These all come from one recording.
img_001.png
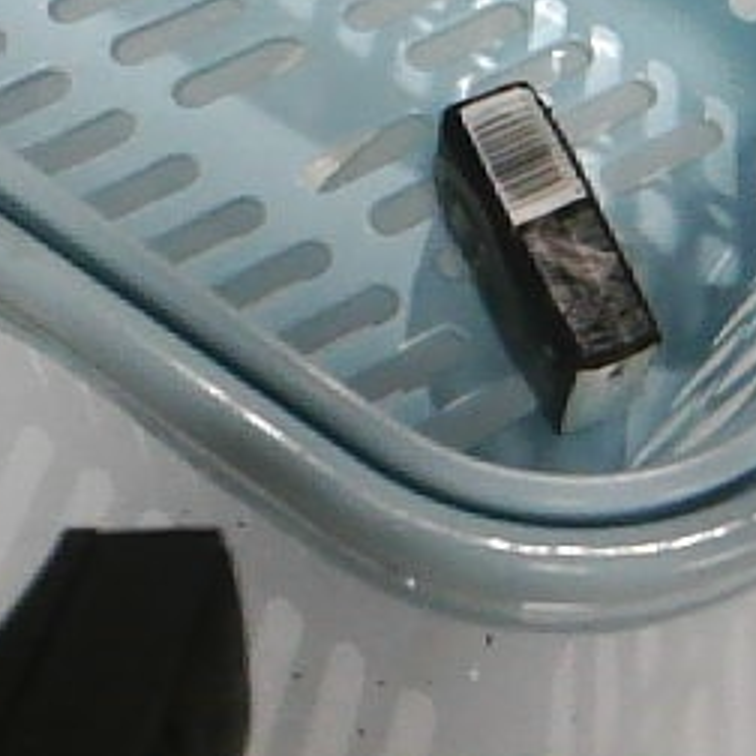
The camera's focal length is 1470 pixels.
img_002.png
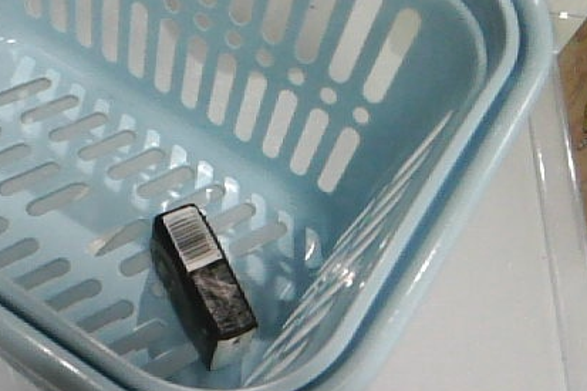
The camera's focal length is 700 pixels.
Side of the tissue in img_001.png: right.
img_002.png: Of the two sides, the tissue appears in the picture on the left.
